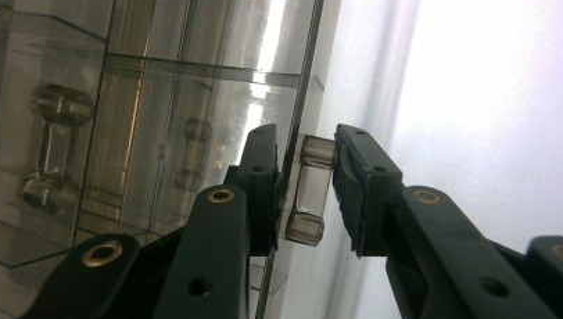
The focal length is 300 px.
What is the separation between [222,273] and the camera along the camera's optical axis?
5.4 cm

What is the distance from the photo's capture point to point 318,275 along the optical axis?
152 millimetres

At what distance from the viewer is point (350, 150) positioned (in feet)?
0.307

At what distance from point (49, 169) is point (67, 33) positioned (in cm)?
3.9

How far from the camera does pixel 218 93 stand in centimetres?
16.6

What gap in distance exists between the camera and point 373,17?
0.476 feet

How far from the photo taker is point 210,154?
0.166 metres

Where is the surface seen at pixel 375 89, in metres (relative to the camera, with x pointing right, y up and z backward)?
(0.045, 0.034, -0.145)

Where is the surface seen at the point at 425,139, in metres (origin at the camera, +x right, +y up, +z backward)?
(0.067, 0.009, -0.139)

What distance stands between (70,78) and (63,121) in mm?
15

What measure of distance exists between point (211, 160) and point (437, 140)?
11.4 centimetres

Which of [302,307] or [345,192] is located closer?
[345,192]

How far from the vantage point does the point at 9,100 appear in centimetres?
7.7

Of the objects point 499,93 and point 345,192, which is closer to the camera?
point 345,192

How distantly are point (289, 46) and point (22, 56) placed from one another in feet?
0.358

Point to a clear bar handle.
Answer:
(309, 189)

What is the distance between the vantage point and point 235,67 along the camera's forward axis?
16.3cm

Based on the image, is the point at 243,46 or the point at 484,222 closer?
the point at 484,222
